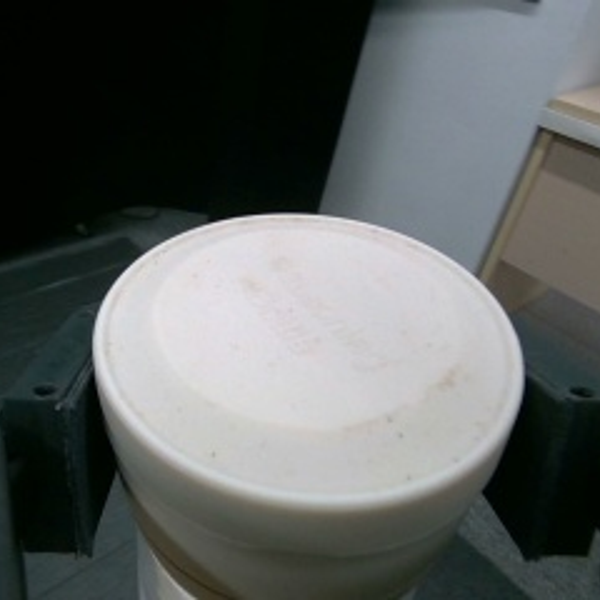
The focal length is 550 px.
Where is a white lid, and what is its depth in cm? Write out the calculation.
Position in the image: (306, 343)
Edges: (96, 356), (518, 356)
Size in pixels = 518 - 96 = 422 px
True size ~ 5.5 cm
Depth = focal length * true size / size in pixels = 550 * 5.5 / 422 = 7.2 cm
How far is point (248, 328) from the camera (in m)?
0.074
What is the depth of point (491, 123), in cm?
125.1
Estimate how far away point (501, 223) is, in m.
1.319
